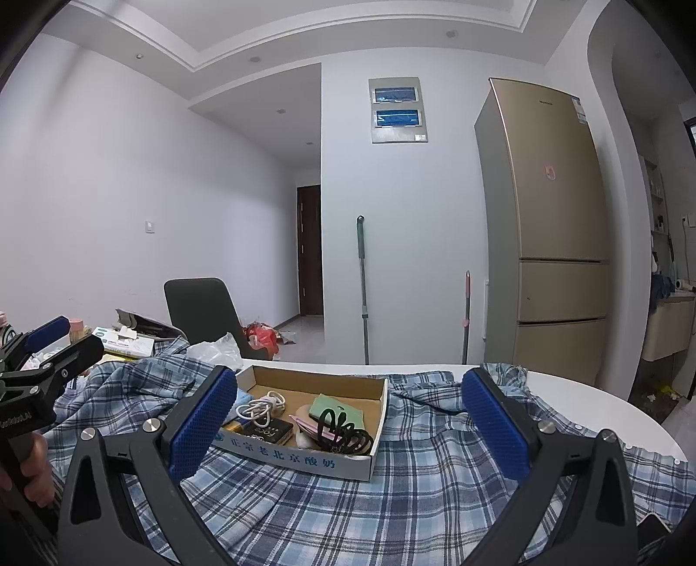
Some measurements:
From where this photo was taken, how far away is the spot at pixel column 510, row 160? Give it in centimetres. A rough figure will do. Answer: 83 centimetres.
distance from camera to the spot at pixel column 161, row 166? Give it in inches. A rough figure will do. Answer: 61 inches.
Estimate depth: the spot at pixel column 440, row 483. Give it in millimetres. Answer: 213 millimetres.
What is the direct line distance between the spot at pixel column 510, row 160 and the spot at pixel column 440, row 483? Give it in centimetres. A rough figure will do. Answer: 111 centimetres.
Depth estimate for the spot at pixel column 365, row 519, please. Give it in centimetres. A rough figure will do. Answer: 18 centimetres.
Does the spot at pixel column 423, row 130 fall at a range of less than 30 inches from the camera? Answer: No.
